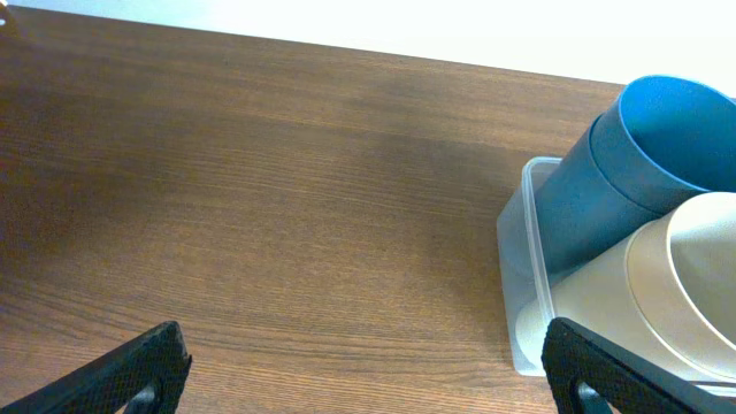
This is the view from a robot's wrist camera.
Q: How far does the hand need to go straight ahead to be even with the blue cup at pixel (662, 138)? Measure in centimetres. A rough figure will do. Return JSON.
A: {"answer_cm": 19}
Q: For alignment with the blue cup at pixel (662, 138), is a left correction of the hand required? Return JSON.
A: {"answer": false}
